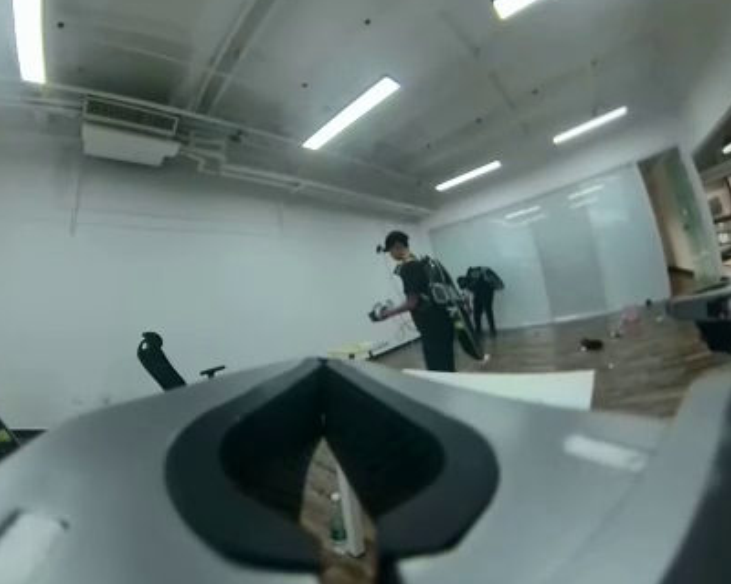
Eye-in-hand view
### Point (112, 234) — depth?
1906mm.

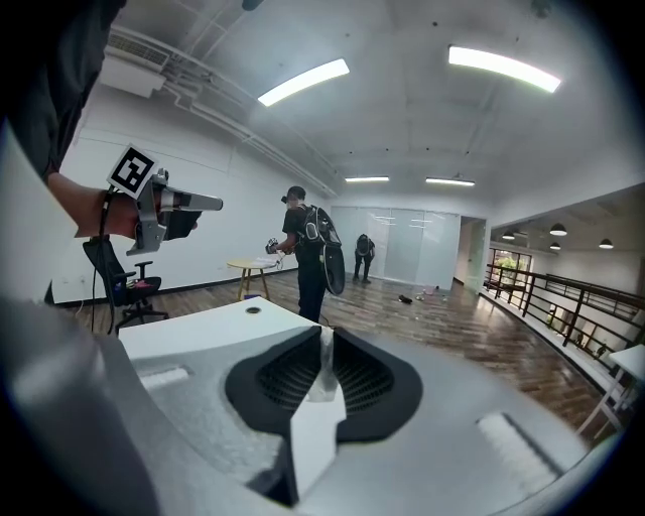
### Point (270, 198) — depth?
3068mm.

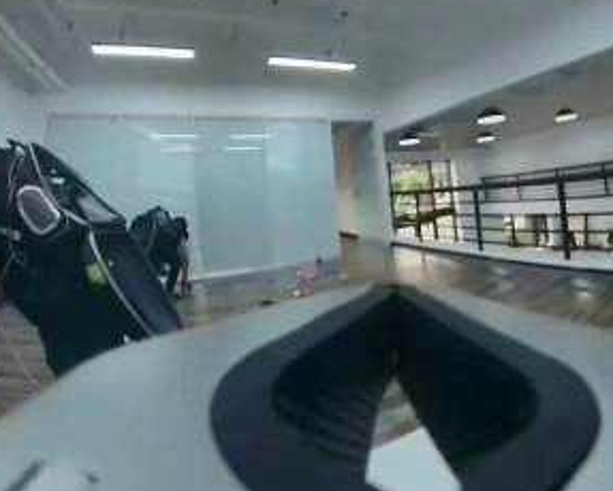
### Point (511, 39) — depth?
2427mm.

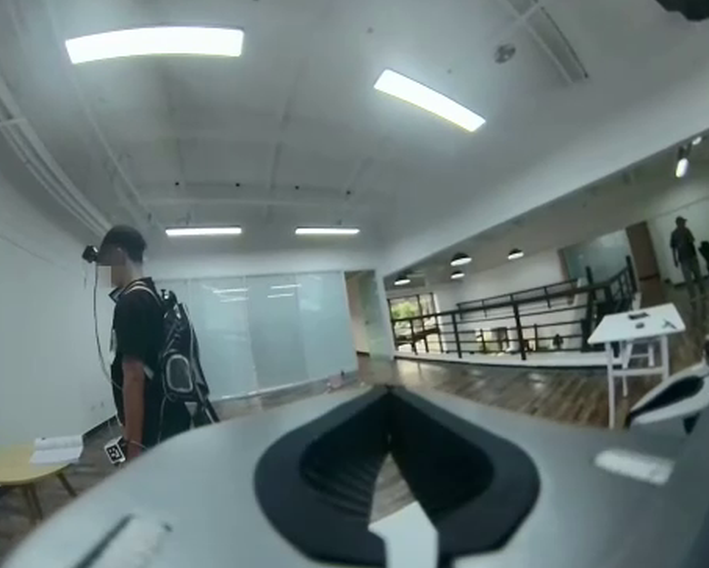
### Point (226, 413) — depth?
2932mm.

